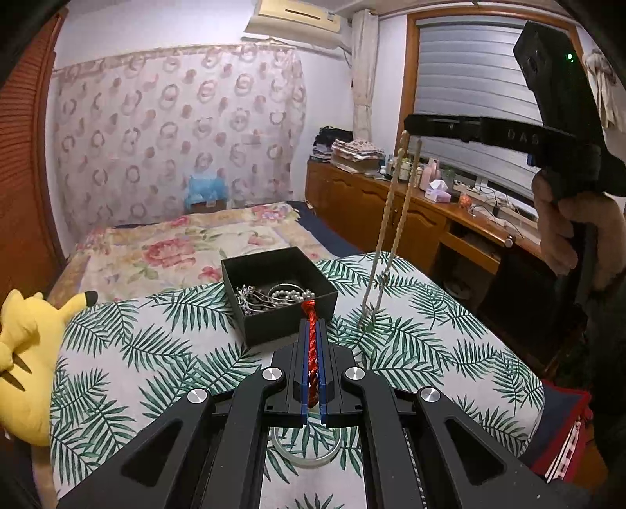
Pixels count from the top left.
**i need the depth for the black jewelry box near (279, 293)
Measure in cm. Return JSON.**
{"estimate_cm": 37.1}

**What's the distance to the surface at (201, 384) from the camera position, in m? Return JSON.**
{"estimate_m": 0.230}

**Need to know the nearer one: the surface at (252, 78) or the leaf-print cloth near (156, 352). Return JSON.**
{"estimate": "leaf-print cloth near (156, 352)"}

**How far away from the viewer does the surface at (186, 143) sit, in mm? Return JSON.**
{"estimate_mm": 1597}

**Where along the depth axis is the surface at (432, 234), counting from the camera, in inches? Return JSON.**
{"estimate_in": 49.9}

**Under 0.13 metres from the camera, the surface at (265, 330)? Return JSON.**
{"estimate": false}

